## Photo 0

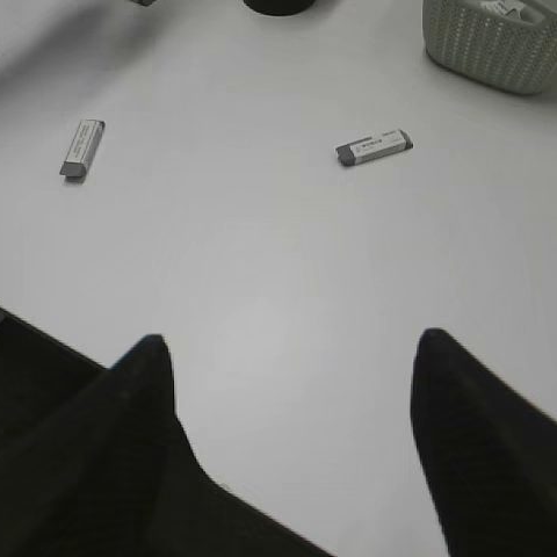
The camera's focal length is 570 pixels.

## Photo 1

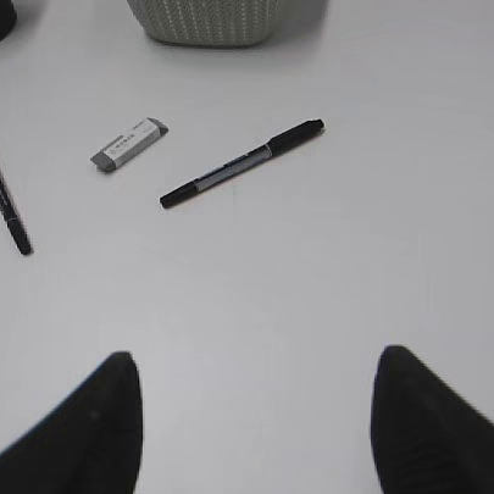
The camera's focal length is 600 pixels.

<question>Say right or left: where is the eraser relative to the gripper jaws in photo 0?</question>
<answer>right</answer>
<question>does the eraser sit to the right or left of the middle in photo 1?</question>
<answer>left</answer>
